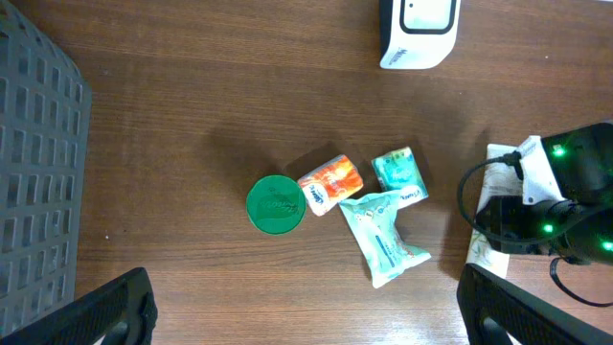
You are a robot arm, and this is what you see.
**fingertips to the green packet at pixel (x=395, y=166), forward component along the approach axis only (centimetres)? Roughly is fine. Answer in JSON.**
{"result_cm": 31}

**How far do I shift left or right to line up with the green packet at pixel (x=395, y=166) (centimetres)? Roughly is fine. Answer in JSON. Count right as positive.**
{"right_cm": 12}

